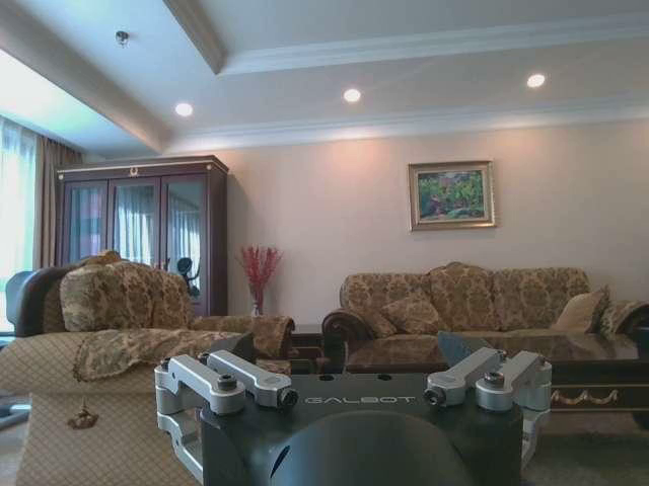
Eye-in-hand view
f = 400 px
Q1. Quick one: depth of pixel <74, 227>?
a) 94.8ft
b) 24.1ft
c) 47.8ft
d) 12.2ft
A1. d)

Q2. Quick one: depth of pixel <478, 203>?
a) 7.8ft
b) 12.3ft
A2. b)

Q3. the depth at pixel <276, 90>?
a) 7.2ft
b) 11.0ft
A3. b)

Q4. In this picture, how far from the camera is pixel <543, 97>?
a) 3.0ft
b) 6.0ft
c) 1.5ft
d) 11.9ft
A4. d)

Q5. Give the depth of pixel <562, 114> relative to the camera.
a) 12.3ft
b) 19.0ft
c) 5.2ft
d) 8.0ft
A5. a)

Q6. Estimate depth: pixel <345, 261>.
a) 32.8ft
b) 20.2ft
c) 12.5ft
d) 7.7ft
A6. c)

